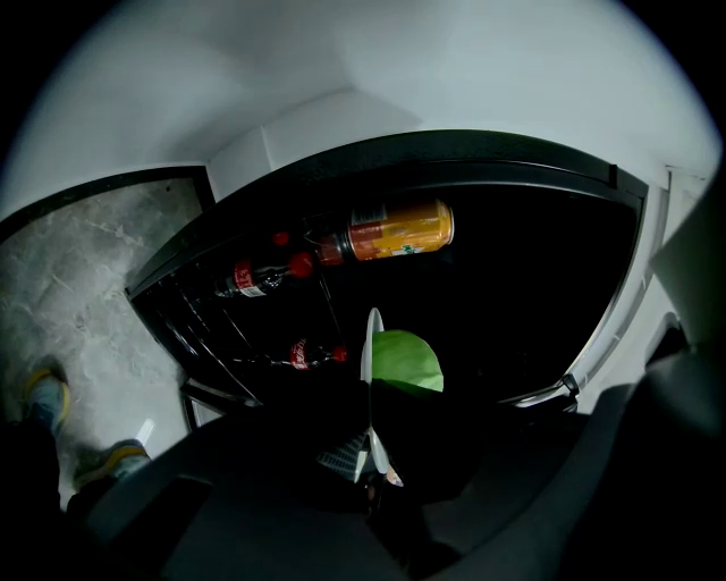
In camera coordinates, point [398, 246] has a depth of 13.9 centimeters.
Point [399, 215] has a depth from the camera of 12.9 centimeters.
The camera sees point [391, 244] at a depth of 13.8 centimeters.
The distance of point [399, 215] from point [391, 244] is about 2.5 centimeters.
